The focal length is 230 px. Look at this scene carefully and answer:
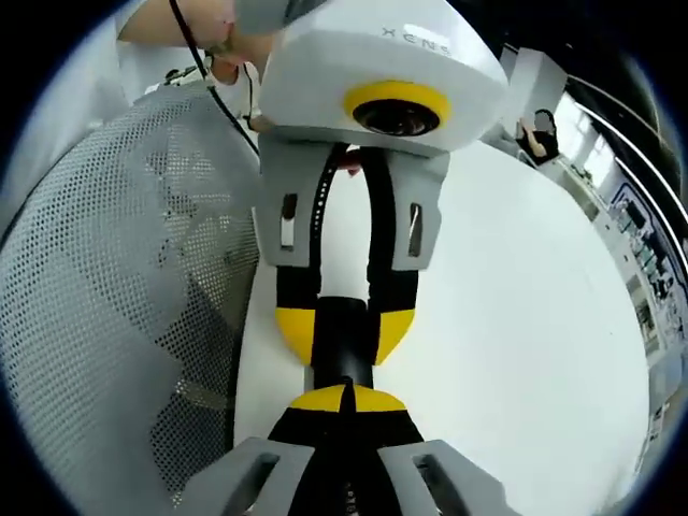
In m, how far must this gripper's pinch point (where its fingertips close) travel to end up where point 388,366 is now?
0.036

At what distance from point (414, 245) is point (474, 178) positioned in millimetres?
361

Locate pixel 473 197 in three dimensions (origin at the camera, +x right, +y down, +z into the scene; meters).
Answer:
(0.210, -0.125, 0.314)

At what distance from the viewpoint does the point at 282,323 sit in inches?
5.09

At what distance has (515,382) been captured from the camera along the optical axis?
15.1 centimetres

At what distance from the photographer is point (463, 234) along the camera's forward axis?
0.252 meters

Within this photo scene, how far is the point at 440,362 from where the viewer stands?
0.159 meters

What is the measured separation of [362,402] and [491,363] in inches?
5.76

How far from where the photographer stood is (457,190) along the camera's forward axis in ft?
1.030

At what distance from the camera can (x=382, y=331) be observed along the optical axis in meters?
0.137

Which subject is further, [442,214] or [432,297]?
[442,214]

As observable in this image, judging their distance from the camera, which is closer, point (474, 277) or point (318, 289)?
point (318, 289)

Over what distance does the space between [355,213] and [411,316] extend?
0.146 metres

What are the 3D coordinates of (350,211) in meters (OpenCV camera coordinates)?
(0.006, -0.069, 0.244)

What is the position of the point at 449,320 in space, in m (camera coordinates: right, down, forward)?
(0.092, 0.042, 0.182)

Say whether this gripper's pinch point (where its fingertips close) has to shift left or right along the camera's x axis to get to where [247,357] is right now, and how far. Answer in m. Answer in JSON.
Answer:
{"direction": "left", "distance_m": 0.081}

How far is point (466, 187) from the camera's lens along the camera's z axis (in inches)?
12.96

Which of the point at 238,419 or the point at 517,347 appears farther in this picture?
the point at 517,347

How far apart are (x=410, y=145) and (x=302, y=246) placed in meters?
0.072

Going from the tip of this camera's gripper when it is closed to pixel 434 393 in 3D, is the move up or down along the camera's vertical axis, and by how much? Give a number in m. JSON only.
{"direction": "down", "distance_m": 0.036}

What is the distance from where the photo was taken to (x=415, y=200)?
0.351 feet

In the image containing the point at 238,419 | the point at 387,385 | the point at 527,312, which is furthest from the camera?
the point at 527,312

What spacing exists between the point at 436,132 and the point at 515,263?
0.876ft

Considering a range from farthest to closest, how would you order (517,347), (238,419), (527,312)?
(527,312) > (517,347) > (238,419)

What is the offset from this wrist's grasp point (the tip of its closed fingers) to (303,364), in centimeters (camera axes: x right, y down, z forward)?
(-4.0, 0.9, 2.0)

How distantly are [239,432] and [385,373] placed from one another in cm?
11.3

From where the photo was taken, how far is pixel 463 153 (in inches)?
17.42
